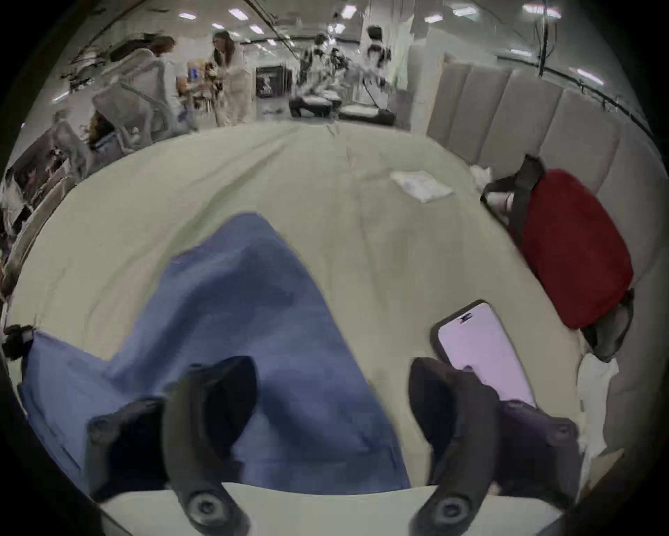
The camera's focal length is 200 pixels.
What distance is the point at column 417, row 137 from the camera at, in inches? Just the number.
22.7
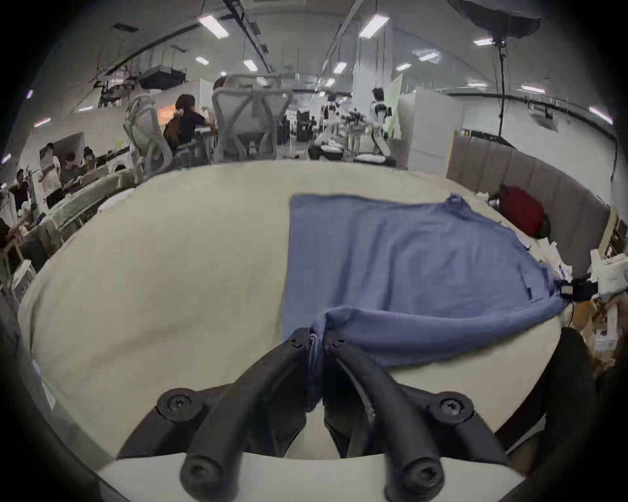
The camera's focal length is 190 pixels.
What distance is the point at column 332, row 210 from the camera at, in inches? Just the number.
14.7
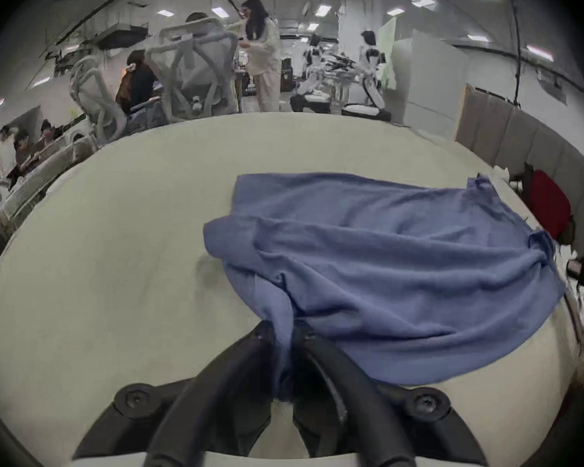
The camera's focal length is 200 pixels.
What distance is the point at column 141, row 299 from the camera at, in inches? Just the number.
5.2
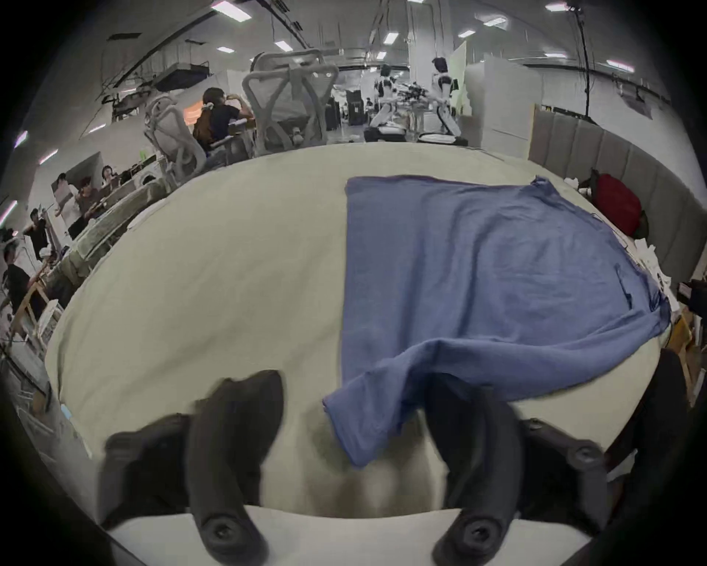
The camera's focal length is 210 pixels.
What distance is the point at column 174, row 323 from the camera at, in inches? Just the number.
6.6
